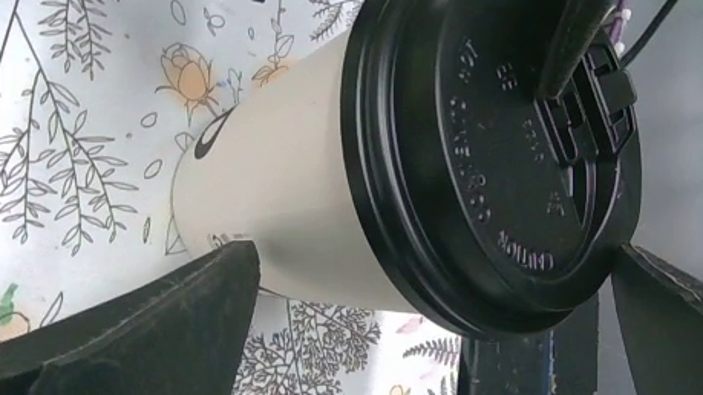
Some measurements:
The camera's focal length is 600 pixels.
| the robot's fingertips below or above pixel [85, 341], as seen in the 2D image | Above. |
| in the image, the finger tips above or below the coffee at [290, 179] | Below. |
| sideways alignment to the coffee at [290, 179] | 1.3 in left. |
